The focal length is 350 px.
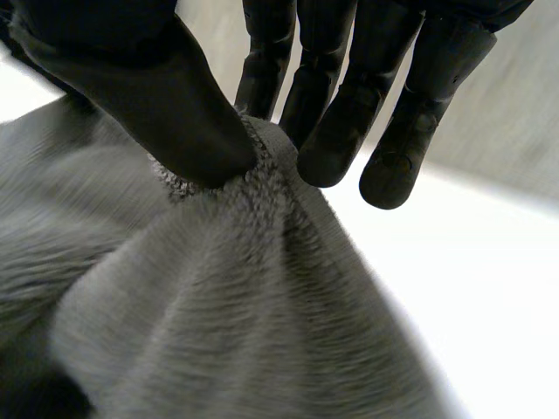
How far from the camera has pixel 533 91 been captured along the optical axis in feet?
1.558

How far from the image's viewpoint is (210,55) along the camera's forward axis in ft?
2.583

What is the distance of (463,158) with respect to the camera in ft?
1.800

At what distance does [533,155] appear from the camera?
1.624ft

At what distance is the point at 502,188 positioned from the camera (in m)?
0.529

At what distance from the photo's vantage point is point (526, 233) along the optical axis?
45.4cm

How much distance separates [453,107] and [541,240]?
230 mm

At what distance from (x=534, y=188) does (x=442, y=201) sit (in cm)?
14.0

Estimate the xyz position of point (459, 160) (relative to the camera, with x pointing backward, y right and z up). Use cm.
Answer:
(-55.2, 29.6, 7.5)

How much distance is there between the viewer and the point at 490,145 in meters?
0.522

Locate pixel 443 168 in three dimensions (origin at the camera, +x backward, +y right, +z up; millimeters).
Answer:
(-570, 277, 63)

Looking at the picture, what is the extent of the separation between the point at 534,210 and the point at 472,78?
221 mm

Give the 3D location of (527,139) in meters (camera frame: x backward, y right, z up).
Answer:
(-0.494, 0.363, 0.098)

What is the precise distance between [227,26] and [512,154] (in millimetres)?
599

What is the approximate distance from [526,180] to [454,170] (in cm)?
9.8

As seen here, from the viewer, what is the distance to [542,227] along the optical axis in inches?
18.87

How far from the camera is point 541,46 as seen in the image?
45.7 cm
